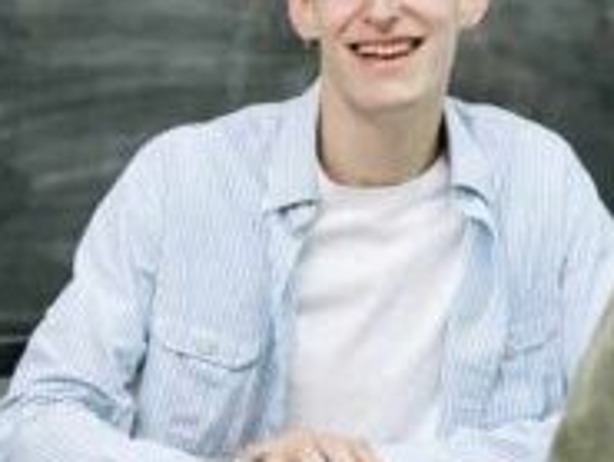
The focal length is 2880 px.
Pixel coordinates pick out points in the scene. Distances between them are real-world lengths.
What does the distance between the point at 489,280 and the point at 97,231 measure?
1.69ft

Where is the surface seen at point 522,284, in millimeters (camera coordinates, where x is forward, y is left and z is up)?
(3765, -281, -69)

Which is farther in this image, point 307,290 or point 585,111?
point 585,111

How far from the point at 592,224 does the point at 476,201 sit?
0.57ft

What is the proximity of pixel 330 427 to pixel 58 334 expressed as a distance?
37 centimetres

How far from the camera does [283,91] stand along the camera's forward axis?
4.91 meters

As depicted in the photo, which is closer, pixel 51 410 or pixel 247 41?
pixel 51 410

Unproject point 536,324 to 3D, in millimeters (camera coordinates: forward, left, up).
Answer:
(3770, -298, -121)

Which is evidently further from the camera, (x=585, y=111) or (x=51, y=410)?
(x=585, y=111)

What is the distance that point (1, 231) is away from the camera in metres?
4.71

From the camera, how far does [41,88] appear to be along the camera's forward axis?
4737 mm

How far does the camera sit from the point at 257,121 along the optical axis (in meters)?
3.81

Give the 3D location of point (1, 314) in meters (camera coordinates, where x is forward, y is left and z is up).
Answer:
(4.71, 0.50, -0.14)

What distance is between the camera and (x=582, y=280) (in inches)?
149

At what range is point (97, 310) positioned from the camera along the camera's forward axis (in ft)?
12.2

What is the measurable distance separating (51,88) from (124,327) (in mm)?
1123

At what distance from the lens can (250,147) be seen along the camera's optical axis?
3.77 meters

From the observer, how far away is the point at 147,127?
480 centimetres

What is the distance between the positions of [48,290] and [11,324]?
83mm

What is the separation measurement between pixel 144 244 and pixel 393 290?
1.07 feet

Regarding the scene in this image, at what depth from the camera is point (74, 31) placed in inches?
188
